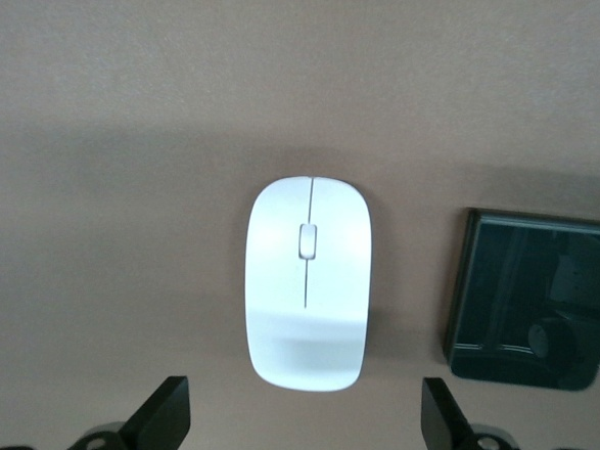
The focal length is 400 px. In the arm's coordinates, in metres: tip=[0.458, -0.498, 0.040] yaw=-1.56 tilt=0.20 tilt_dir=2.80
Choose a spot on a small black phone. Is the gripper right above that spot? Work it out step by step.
Small black phone: pixel (542, 301)
Going straight down, the gripper lands at: (312, 364)
Offset right in the image ≈ 0.104 m
Offset up in the image ≈ 0.032 m
Image right, in the arm's axes = (cos(yaw), sin(yaw)) = (cos(-1.56), sin(-1.56)) = (0.011, -1.000)
Image up, in the arm's axes = (-sin(yaw), cos(yaw)) = (1.000, 0.011)
Move = offset right · image right + offset up · image up = 0.104 · (0.011, -1.000) + 0.032 · (1.000, 0.011) = (0.033, -0.104) m
Goal = tip + move = (0.458, -0.498) + (0.033, -0.104) = (0.491, -0.602) m
Distance to move = √(0.033² + (-0.104)²) = 0.109 m
Lined up (within 0.02 m)? 0.109 ≥ 0.02, so no
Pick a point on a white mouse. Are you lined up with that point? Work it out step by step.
White mouse: pixel (308, 297)
Going straight down, the gripper lands at: (312, 364)
Offset right in the image ≈ -0.001 m
Offset up in the image ≈ 0.037 m
Image right, in the arm's axes = (cos(yaw), sin(yaw)) = (cos(-1.56), sin(-1.56)) = (0.011, -1.000)
Image up, in the arm's axes = (-sin(yaw), cos(yaw)) = (1.000, 0.011)
Move = offset right · image right + offset up · image up = -0.001 · (0.011, -1.000) + 0.037 · (1.000, 0.011) = (0.037, 0.001) m
Goal = tip + move = (0.458, -0.498) + (0.037, 0.001) = (0.495, -0.497) m
Distance to move = √(0.037² + 0.001²) = 0.037 m
Lined up (within 0.02 m)? 0.037 ≥ 0.02, so no
